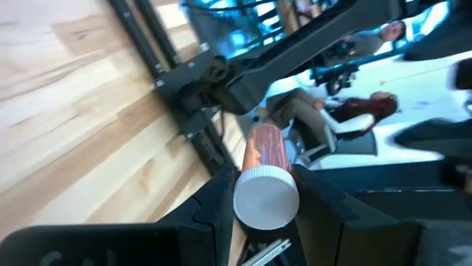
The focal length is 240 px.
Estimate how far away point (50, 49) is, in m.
0.292
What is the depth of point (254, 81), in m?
0.373
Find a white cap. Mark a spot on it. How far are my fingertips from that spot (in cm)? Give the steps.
Where the fingertips would meet: pixel (260, 177), depth ≈ 11.0 cm
White cap: pixel (266, 198), depth ≈ 8.8 cm
Ahead = object depth - fingertip depth = 8.8 - 11.0 = -2.2 cm
Right of the fingertips ≈ 0.0 cm
Down from the fingertips ≈ 0.4 cm
Total distance = sqrt(ahead^2 + right^2 + down^2) = sqrt((-2.2)^2 + 0.0^2 + 0.4^2) = 2.2 cm
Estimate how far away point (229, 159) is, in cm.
55.3
